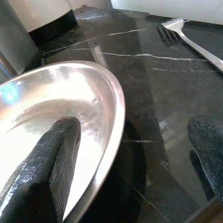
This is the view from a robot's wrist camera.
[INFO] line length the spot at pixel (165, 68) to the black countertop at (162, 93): 4.1 cm
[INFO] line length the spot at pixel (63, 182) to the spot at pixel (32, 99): 16.5 cm
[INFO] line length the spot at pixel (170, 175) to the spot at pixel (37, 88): 17.2 cm
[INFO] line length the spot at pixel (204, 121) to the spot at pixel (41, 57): 32.8 cm
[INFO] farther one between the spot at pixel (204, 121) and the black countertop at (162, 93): the black countertop at (162, 93)
